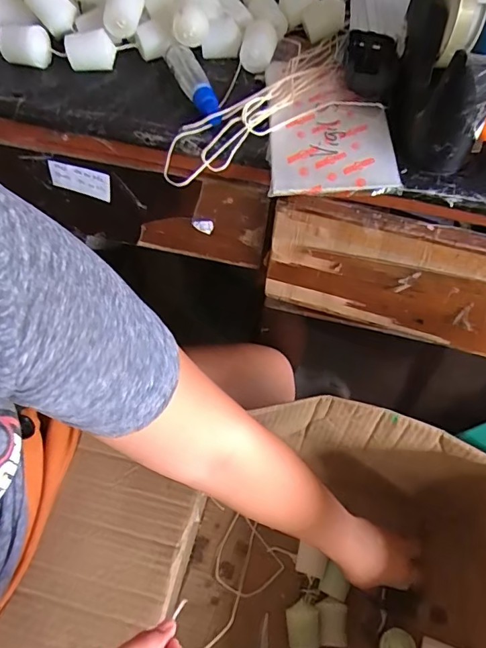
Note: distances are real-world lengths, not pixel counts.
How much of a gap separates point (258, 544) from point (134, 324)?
1.363 feet

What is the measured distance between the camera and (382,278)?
1.534 feet

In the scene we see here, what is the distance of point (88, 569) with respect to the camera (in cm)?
41.9

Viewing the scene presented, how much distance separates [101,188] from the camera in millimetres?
503

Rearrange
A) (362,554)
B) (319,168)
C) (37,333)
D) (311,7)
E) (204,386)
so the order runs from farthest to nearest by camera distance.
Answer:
(311,7), (362,554), (319,168), (204,386), (37,333)

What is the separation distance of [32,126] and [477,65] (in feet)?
1.38

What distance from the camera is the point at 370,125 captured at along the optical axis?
1.460 feet

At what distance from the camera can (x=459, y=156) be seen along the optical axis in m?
0.41

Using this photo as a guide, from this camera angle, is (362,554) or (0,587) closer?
(0,587)

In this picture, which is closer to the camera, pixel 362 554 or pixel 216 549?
pixel 362 554

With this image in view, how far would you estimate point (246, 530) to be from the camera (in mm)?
577

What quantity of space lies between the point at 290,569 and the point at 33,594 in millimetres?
303

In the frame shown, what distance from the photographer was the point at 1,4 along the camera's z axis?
50.6 centimetres

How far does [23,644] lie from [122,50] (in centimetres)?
59.4

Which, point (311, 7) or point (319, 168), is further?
point (311, 7)

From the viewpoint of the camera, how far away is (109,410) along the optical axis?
0.909 feet

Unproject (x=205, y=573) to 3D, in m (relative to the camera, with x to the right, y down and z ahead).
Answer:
(-0.045, 0.299, 0.544)

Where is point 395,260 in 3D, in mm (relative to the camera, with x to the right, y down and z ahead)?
(151, -63, 448)

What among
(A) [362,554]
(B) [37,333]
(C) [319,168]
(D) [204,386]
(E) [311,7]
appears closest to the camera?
(B) [37,333]

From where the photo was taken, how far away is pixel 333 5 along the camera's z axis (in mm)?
530

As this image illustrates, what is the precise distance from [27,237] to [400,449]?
0.48 metres

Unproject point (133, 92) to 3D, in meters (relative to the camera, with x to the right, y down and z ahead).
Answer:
(-0.116, -0.245, 0.480)

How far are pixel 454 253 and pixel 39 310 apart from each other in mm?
364
